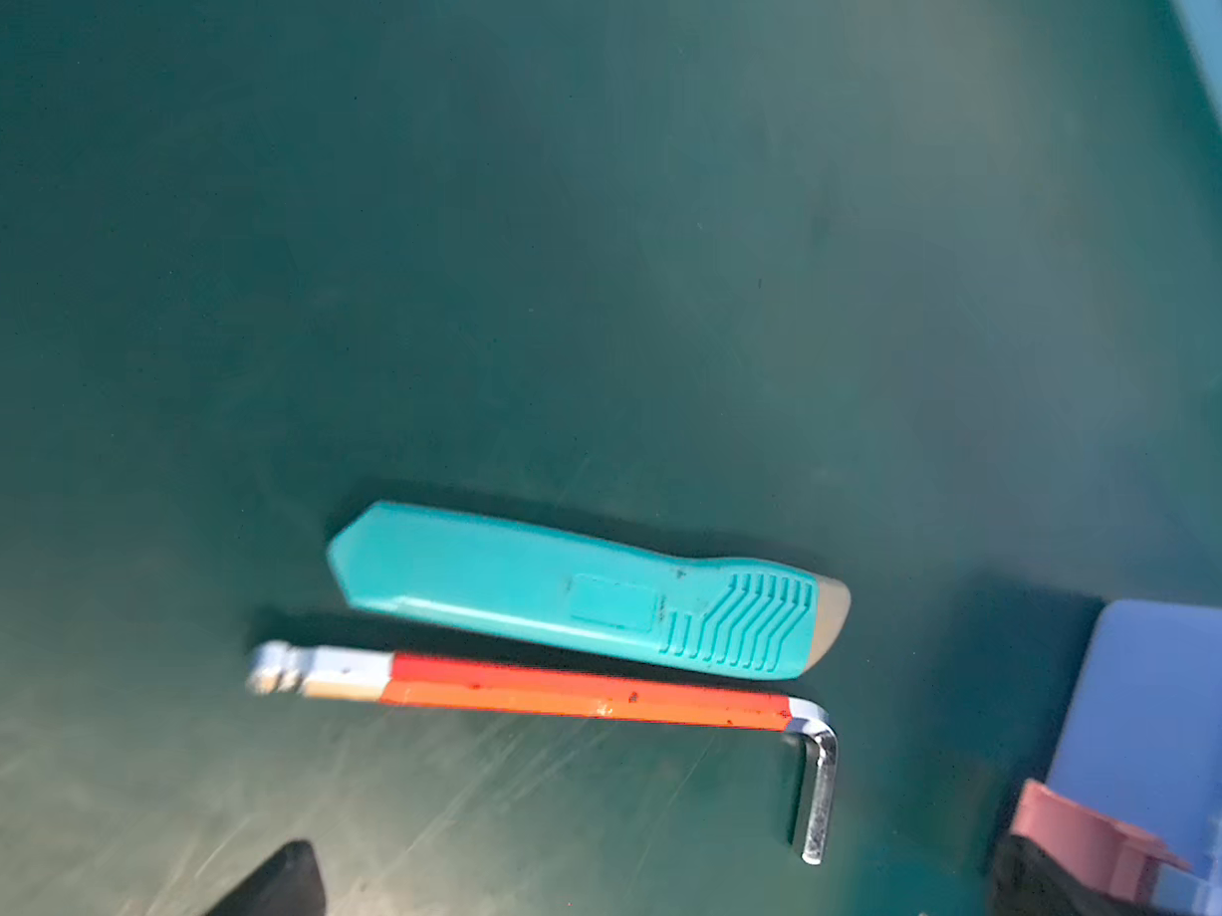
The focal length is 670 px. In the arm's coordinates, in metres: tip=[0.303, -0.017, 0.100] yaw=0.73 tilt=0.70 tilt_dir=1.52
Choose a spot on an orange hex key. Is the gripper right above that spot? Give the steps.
Orange hex key: at (583, 690)
Going straight down, the gripper lands at: (474, 691)
Error right in the picture ≈ 0.029 m
Error up in the picture ≈ -0.005 m
Picture right, in the arm's axes = (cos(yaw), sin(yaw)) = (cos(0.73), sin(0.73)) = (0.745, 0.667)
Picture up, in the arm's axes = (-sin(yaw), cos(yaw)) = (-0.667, 0.745)
Move = error right × picture right + error up × picture up = 0.029 × (0.745, 0.667) + (-0.005) × (-0.667, 0.745) = (0.025, 0.016) m
Target = tip + move = (0.303, -0.017) + (0.025, 0.016) = (0.328, -0.001) m
Distance to move = √(0.025² + 0.016²) = 0.030 m
Lined up (within 0.02 m)? 0.030 ≥ 0.02, so no
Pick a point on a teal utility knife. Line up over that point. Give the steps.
Teal utility knife: at (588, 594)
Going straight down, the gripper lands at: (474, 691)
Error right in the picture ≈ 0.030 m
Error up in the picture ≈ 0.020 m
Picture right, in the arm's axes = (cos(yaw), sin(yaw)) = (cos(0.73), sin(0.73)) = (0.745, 0.667)
Picture up, in the arm's axes = (-sin(yaw), cos(yaw)) = (-0.667, 0.745)
Move = error right × picture right + error up × picture up = 0.030 × (0.745, 0.667) + 0.020 × (-0.667, 0.745) = (0.009, 0.035) m
Target = tip + move = (0.303, -0.017) + (0.009, 0.035) = (0.312, 0.018) m
Distance to move = √(0.009² + 0.035²) = 0.036 m
Lined up before moving (within 0.02 m)? 0.036 ≥ 0.02, so no
